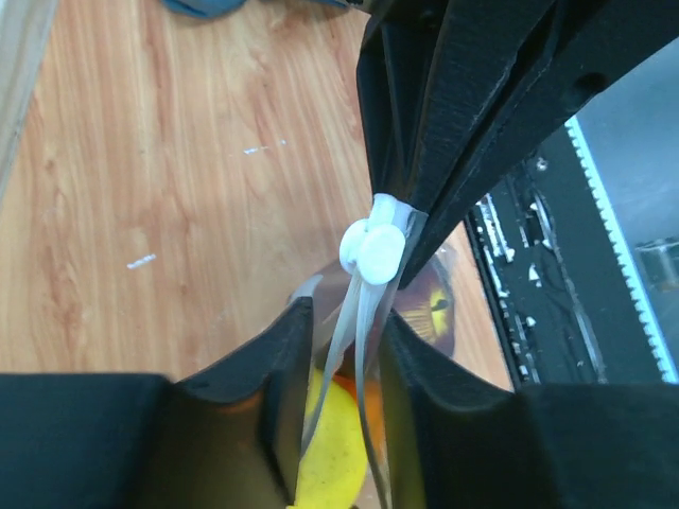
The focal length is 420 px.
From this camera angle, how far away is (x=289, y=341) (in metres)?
0.102

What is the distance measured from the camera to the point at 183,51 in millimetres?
420

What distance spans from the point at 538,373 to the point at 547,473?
0.368m

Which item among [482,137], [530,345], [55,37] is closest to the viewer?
[482,137]

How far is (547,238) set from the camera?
14.91 inches

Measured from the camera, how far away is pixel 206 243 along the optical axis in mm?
377

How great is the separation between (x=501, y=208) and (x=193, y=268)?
0.288 m

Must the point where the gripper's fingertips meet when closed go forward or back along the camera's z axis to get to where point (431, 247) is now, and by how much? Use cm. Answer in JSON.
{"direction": "back", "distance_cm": 2.4}

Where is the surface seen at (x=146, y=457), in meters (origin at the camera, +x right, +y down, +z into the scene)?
(-0.016, 0.016, 0.033)

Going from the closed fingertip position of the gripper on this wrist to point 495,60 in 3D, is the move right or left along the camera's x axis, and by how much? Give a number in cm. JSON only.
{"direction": "right", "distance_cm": 3.3}

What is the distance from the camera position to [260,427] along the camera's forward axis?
61mm

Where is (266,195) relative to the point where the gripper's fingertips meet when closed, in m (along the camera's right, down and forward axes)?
(-0.073, -0.077, 0.238)

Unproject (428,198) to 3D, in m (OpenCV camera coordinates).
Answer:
(0.022, -0.016, 0.112)

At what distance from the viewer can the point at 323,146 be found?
0.398 m

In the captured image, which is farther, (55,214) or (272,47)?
(272,47)

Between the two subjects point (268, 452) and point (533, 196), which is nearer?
point (268, 452)

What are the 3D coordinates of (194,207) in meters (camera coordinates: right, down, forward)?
(-0.141, -0.047, 0.384)

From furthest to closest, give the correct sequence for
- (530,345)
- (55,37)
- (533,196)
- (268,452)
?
(55,37), (533,196), (530,345), (268,452)

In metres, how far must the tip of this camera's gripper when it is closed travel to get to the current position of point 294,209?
0.248

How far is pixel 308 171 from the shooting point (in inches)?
15.46

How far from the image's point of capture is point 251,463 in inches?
2.41

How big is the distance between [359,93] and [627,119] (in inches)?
15.29

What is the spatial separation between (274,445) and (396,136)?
3.49 inches

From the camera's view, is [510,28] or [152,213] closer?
[510,28]

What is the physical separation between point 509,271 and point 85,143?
420mm

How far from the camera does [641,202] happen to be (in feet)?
1.267

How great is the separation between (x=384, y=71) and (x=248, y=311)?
0.886ft
